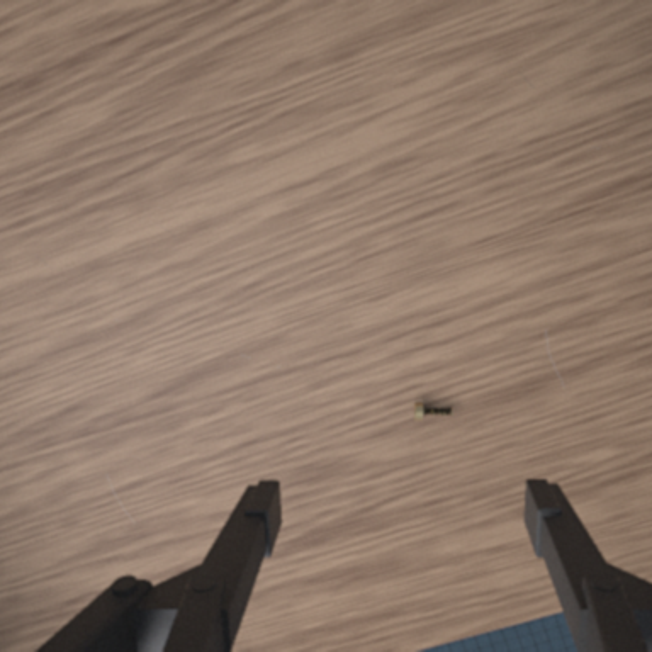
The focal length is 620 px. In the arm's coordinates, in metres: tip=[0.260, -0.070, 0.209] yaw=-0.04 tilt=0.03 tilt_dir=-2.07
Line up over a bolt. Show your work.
Bolt: at (430, 411)
Spot straight below the gripper: (406, 290)
Offset right in the image ≈ 0.016 m
Offset up in the image ≈ -0.080 m
Image right, in the arm's axes = (cos(yaw), sin(yaw)) = (cos(-0.04), sin(-0.04)) = (0.999, -0.040)
Image up, in the arm's axes = (-sin(yaw), cos(yaw)) = (0.040, 0.999)
Move = offset right · image right + offset up · image up = 0.016 · (0.999, -0.040) + (-0.080) · (0.040, 0.999) = (0.013, -0.081) m
Goal = tip + move = (0.260, -0.070) + (0.013, -0.081) = (0.273, -0.151) m
Distance to move = √(0.013² + (-0.081)²) = 0.082 m
Lined up to begin with (within 0.02 m)? 0.082 ≥ 0.02, so no
